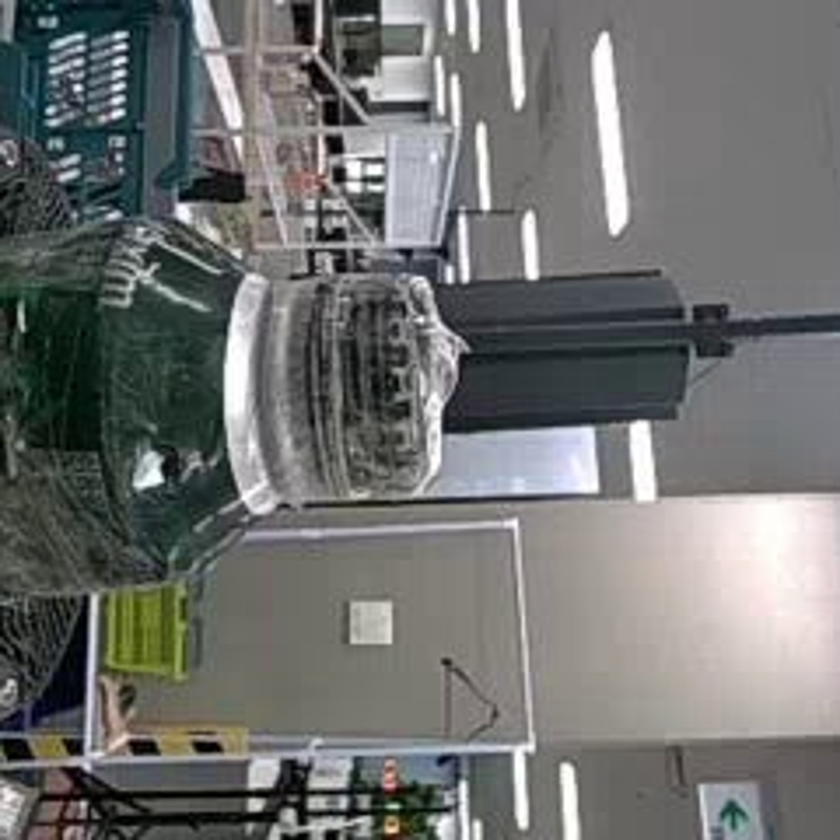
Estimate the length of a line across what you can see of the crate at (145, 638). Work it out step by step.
Actual size ≈ 20.8 cm
Edge pixels: (106, 633), (187, 633)
Size in pixels = 187 - 106 = 81 px
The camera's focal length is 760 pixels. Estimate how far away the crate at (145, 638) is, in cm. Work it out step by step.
Depth = focal length · actual size / size in pixels = 760 · 20.8 / 81 = 195.2 cm
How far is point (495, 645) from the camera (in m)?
2.179
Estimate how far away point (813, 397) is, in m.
2.557
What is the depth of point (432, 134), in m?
1.971
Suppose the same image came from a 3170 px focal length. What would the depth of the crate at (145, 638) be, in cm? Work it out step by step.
Depth = focal length · actual size / size in pixels = 3170 · 20.8 / 81 = 814.0 cm
